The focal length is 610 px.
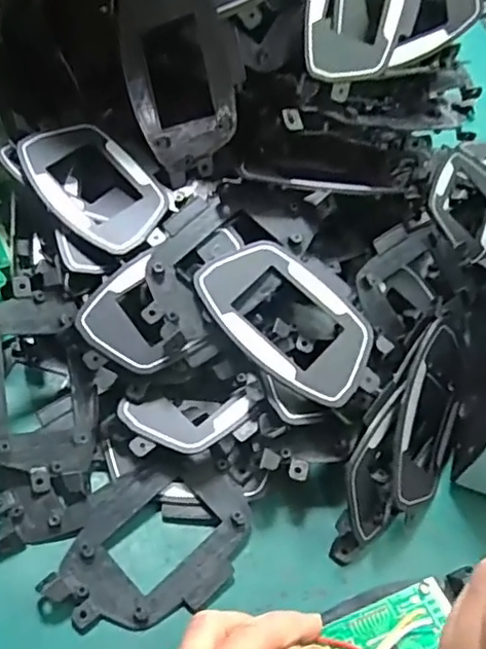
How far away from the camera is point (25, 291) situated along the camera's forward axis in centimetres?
34.2

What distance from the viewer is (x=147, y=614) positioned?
283 millimetres

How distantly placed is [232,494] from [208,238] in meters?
0.145

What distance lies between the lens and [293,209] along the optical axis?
0.361m

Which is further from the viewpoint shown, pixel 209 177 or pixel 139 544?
pixel 209 177

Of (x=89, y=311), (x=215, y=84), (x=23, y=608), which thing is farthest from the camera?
(x=215, y=84)

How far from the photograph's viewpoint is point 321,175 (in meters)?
0.391

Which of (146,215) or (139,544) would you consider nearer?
(139,544)

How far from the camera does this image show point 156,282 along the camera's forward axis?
34.1 centimetres

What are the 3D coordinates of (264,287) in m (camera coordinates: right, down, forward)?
(0.012, -0.020, 0.347)

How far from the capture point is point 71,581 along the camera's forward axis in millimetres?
283

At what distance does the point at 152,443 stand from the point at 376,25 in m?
0.271

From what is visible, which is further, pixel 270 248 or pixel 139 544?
pixel 270 248

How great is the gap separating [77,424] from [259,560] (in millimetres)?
122

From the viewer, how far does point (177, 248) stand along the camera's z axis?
35.2 cm

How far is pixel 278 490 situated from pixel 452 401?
11.3 centimetres

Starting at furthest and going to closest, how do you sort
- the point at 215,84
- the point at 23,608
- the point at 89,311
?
the point at 215,84 → the point at 89,311 → the point at 23,608

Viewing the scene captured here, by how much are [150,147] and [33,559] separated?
0.249m

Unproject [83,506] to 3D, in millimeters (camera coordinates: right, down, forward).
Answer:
(-83, 95, 311)

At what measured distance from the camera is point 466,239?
1.374ft

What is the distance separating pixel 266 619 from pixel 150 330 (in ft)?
0.514

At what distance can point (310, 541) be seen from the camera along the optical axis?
0.323 metres

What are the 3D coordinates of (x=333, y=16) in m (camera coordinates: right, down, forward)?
(0.051, -0.174, 0.372)
